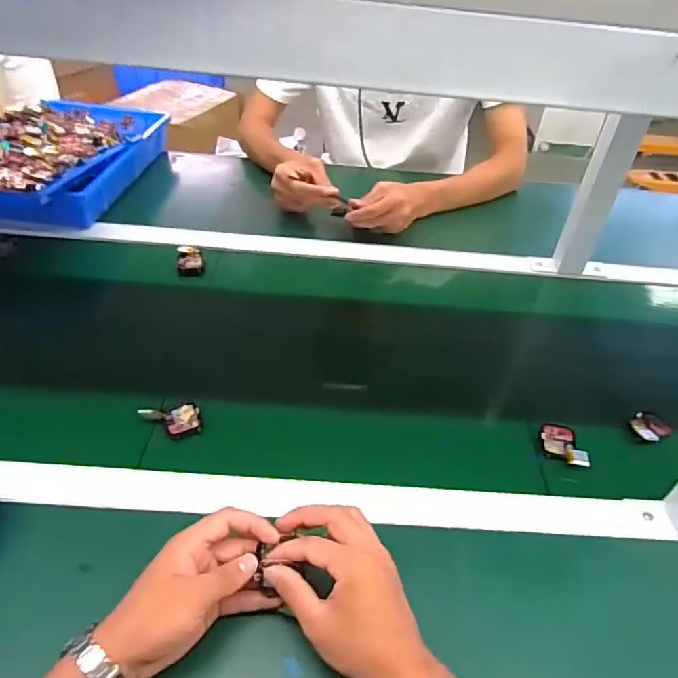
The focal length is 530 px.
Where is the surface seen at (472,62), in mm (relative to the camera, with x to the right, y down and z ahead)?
(70, -144, 282)

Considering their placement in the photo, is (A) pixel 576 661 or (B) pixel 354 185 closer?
(A) pixel 576 661

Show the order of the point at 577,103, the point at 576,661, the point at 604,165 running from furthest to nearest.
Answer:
the point at 604,165 → the point at 576,661 → the point at 577,103

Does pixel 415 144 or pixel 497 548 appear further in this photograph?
pixel 415 144

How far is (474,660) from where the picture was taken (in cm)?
69.5

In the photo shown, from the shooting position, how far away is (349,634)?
1.160 feet

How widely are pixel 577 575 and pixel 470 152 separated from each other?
0.82 meters

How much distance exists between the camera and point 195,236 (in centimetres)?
77.5

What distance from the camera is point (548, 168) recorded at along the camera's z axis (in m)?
2.58

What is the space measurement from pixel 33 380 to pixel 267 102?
25.40 inches

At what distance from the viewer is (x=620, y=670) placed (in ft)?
1.94

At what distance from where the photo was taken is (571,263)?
31.19 inches

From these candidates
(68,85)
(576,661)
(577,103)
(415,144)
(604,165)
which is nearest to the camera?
(577,103)

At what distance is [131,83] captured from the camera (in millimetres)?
2398

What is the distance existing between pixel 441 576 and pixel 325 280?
0.47 m

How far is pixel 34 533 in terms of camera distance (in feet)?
1.51

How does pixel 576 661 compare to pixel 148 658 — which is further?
pixel 576 661

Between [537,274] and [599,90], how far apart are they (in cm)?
56.9

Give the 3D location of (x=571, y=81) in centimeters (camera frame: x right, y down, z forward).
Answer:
(12.1, -13.3, 27.7)

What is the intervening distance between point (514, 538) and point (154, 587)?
513 millimetres

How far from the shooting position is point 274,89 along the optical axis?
1021 millimetres

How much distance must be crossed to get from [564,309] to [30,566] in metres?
0.77

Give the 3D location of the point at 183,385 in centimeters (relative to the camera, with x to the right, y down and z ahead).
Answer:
(-23.3, 7.1, 81.1)
